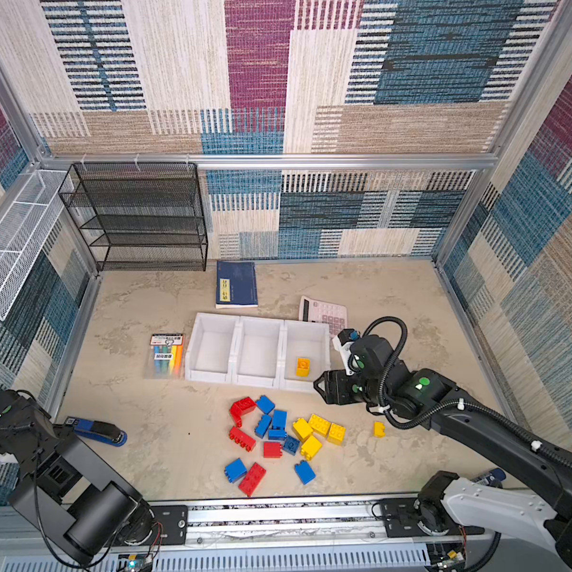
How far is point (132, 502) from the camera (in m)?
0.454
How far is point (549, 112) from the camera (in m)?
0.798
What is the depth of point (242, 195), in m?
1.076
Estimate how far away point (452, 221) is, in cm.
112.7
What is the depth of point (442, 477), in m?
0.685
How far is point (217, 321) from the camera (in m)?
1.002
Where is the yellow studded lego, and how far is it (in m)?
(318, 423), 0.865 m
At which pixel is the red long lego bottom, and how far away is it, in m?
(248, 485), 0.784 m
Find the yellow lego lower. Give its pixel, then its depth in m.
(311, 447), 0.829 m
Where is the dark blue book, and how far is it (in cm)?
(236, 280), 116.7 cm
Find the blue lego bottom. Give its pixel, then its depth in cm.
(305, 473), 81.3 cm
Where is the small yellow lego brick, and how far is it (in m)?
(380, 428), 0.864 m
